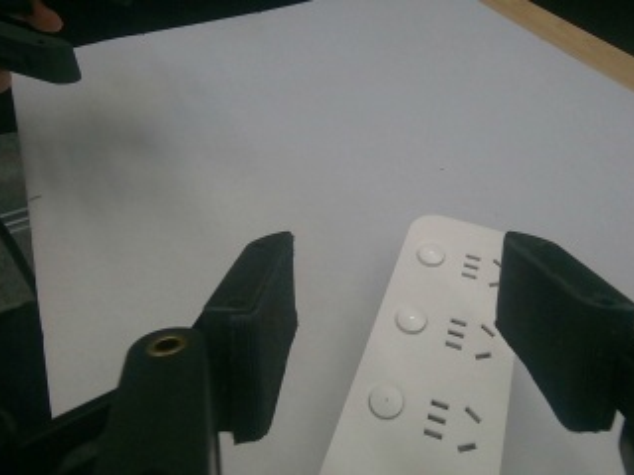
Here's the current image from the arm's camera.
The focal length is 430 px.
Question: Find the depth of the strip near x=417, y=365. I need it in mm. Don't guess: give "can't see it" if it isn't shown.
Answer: 195mm or so.

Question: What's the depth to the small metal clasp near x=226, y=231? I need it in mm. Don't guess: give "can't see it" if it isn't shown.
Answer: can't see it

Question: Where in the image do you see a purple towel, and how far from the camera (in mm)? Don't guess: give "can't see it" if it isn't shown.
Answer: can't see it

